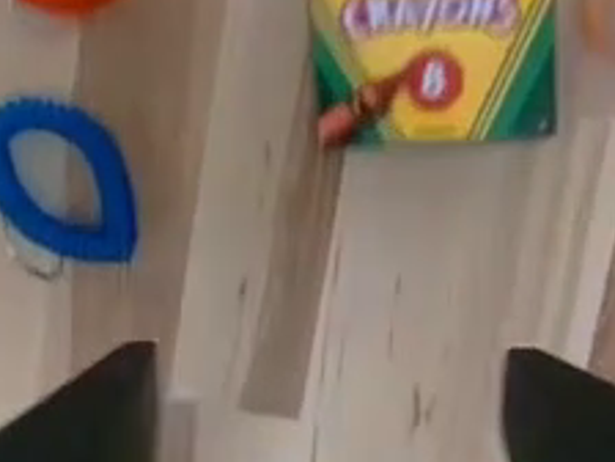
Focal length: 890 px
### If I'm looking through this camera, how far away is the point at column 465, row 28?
Approximately 26 centimetres.

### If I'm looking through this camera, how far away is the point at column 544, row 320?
Approximately 29 centimetres.

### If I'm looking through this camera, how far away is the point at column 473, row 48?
Approximately 27 centimetres.

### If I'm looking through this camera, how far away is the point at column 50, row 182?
Approximately 28 centimetres.

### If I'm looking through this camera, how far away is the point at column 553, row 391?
Approximately 9 centimetres.

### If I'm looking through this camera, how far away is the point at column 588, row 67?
Approximately 28 centimetres.

